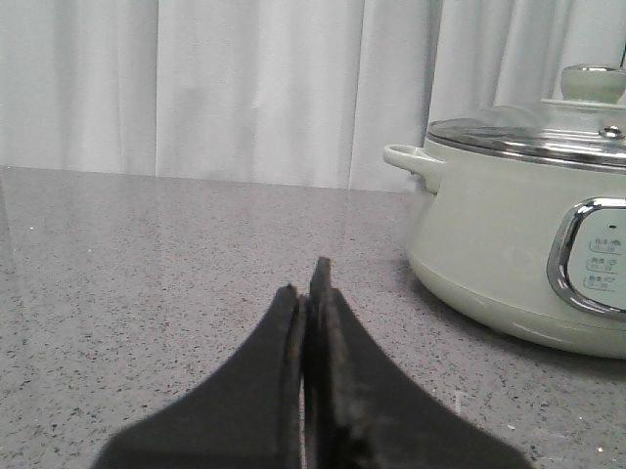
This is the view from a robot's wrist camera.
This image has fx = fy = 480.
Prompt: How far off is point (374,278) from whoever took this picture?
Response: 43.6cm

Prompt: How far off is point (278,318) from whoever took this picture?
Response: 10.6cm

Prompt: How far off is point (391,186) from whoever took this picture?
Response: 79.5cm

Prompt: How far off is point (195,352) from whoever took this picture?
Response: 30.5cm

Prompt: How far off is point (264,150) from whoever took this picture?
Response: 78.2cm

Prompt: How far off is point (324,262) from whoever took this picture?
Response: 15.1cm

